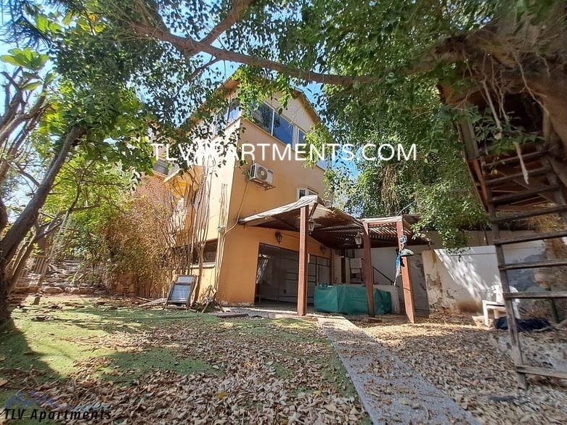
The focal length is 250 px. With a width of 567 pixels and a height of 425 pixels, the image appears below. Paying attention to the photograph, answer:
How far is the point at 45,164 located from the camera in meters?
5.53

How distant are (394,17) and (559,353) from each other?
11.4ft

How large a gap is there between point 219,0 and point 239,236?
5519mm

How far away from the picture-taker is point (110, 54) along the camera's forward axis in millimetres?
3038

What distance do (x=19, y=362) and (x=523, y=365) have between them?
13.3ft

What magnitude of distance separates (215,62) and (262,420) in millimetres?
3939

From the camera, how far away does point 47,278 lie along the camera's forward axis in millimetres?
7551

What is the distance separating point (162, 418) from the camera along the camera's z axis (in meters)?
1.43

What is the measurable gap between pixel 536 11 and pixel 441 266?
6632mm

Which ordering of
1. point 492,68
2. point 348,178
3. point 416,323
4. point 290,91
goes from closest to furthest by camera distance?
point 492,68 < point 290,91 < point 416,323 < point 348,178

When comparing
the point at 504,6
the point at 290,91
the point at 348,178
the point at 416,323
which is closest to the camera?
the point at 504,6

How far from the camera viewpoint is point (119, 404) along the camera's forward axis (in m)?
1.52

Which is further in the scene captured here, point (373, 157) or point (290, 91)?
point (373, 157)

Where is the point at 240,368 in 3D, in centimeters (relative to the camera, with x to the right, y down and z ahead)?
(-37, 137, 221)

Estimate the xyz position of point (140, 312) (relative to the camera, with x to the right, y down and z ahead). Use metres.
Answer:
(-2.84, 2.00, 5.02)

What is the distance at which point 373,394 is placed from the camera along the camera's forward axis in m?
1.77

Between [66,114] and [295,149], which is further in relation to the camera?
[295,149]

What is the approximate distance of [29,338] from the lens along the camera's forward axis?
8.61 ft

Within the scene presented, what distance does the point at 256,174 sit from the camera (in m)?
7.79

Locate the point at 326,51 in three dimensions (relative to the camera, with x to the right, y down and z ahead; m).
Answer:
(0.49, -1.84, 2.88)

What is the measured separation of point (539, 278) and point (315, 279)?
6314mm

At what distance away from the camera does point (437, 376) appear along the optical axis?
2.28 meters
